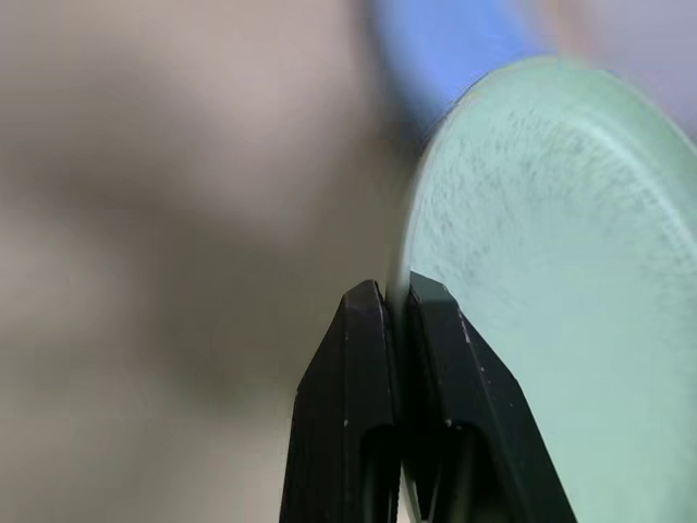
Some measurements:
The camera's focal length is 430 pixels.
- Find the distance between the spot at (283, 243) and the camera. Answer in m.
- 0.169 metres
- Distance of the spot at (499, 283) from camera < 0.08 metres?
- no
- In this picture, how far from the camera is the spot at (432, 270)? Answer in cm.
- 11.7 centimetres
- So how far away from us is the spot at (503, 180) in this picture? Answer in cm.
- 14.1 centimetres
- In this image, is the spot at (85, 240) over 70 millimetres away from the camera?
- yes
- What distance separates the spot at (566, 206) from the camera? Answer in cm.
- 15.8 centimetres
